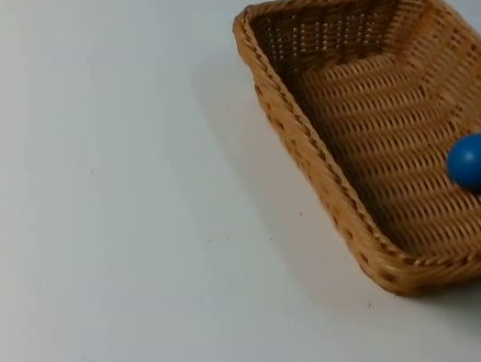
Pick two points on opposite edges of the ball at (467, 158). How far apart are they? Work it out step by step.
Physical span ≈ 4.3 cm
Opposite edges: (467, 135), (467, 190)
Span in pixels = 190 - 135 = 55 px
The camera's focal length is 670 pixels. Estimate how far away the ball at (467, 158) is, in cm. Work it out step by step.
Depth = focal length × physical span / span in pixels = 670 × 4.3 / 55 = 52.4 cm
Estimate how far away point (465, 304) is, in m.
0.464
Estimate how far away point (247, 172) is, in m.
0.547
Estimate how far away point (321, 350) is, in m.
0.440
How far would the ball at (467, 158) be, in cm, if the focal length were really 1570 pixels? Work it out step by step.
Depth = focal length × physical span / span in pixels = 1570 × 4.3 / 55 = 122.7 cm
